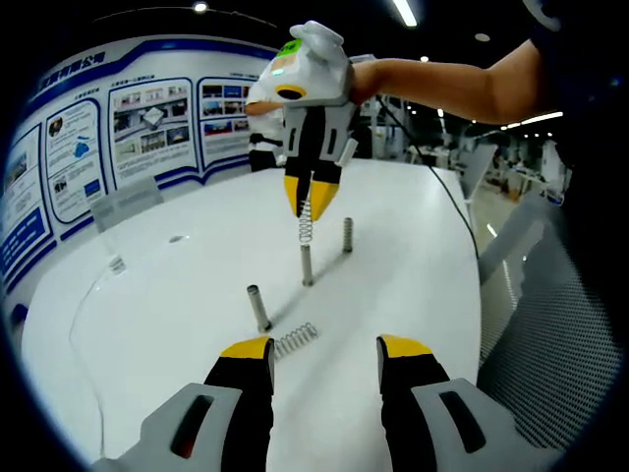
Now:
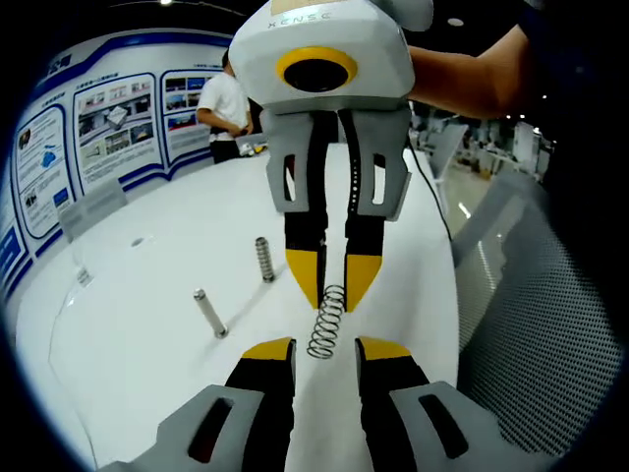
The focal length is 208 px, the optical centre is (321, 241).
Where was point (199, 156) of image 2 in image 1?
[235, 163]
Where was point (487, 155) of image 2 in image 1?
[517, 175]
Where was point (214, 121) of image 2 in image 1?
[252, 131]
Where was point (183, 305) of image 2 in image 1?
[222, 300]
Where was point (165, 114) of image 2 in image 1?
[202, 119]
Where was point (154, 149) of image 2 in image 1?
[190, 153]
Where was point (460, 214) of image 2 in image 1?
[488, 235]
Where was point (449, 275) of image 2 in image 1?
[474, 291]
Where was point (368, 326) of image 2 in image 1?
[398, 331]
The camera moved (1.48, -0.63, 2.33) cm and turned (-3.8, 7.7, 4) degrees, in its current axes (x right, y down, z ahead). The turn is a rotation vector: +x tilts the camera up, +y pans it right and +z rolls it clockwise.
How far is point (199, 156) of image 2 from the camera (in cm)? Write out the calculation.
Match in image 1: (235, 163)
Lens distortion: too large to triangulate
Depth by eye ≈ 193.1 cm
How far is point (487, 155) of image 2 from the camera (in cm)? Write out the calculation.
Match in image 1: (517, 175)
Lens distortion: too large to triangulate
Depth by eye ≈ 366.5 cm
